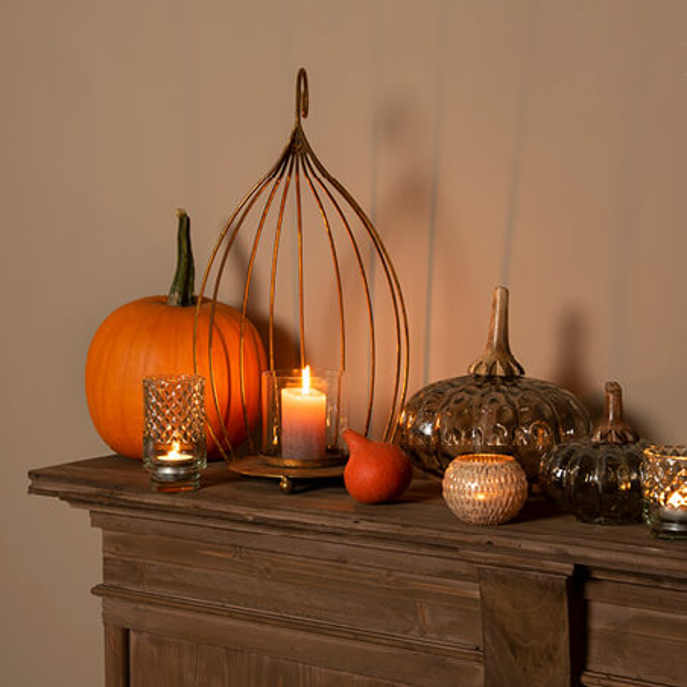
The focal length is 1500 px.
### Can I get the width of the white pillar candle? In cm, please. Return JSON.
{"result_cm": 4}

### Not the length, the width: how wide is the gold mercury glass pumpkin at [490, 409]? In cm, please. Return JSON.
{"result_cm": 18}

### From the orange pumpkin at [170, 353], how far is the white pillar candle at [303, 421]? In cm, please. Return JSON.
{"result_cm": 18}

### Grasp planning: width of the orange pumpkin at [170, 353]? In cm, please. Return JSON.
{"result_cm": 19}

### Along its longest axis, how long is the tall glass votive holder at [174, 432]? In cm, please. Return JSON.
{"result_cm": 12}

